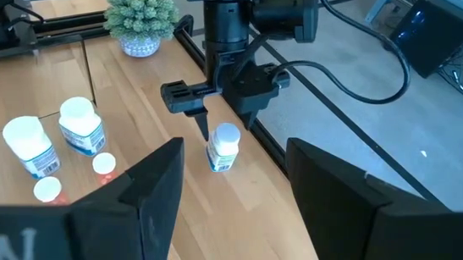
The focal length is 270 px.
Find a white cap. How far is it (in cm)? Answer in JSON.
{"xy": [47, 189], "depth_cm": 30.3}
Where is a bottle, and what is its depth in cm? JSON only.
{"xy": [81, 124], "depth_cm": 35.1}
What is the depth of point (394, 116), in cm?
196.6
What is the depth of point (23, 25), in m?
0.587
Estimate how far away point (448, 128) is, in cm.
197.0
